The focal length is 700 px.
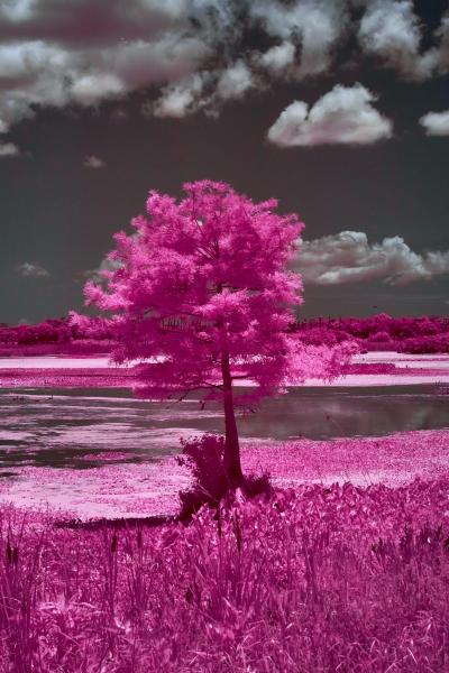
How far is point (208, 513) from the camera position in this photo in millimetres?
11875

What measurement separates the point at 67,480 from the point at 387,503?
14821 millimetres

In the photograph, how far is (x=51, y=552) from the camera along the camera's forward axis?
371 inches

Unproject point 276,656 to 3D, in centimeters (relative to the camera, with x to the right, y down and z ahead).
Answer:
(31, 191, 418)

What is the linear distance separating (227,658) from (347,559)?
5.77 ft

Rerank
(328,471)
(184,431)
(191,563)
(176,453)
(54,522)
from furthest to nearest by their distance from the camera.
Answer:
1. (184,431)
2. (176,453)
3. (328,471)
4. (54,522)
5. (191,563)

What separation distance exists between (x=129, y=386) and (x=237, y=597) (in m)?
64.9

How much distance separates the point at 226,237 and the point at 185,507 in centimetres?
785

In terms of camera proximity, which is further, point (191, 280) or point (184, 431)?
point (184, 431)

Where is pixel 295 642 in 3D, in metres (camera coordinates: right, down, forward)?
(0.43, 1.86, 4.26)

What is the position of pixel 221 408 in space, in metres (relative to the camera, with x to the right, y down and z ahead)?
(-0.20, 5.10, 49.41)

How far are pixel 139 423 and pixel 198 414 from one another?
18.1 ft

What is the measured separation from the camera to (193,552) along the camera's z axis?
23.1 feet

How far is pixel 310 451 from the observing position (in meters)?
28.8

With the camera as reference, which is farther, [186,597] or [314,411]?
[314,411]

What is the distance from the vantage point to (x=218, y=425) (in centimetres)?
3744

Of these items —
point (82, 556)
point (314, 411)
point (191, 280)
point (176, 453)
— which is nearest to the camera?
point (82, 556)

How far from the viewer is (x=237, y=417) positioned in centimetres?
4466

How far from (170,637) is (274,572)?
6.22ft

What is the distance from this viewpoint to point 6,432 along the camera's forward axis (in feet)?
115

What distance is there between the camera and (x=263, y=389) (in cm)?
2045

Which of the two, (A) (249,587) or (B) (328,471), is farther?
(B) (328,471)

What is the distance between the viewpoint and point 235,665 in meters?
4.01
